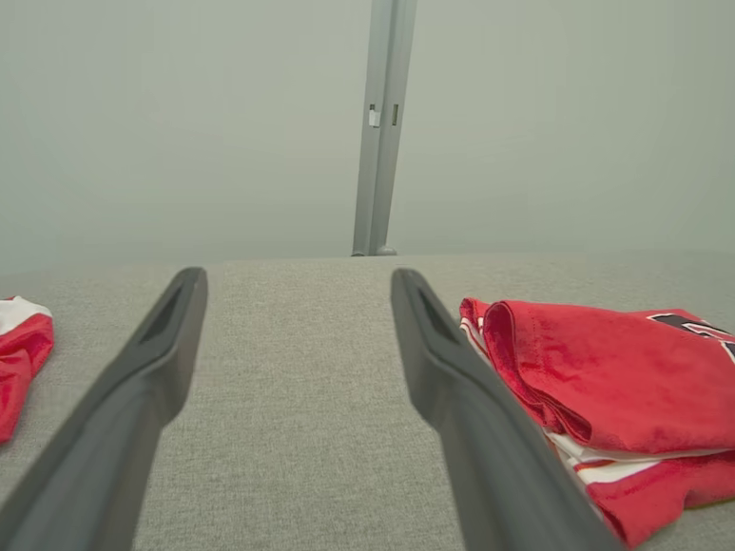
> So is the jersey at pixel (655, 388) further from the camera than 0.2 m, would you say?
Yes.
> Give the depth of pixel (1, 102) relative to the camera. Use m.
Looks like 0.607 m.
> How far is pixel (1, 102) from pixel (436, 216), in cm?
My estimate is 75.7 cm.
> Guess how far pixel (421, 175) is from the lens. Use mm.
857 mm from the camera.
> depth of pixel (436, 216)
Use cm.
90.3 cm.
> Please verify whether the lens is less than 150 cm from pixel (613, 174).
Yes.
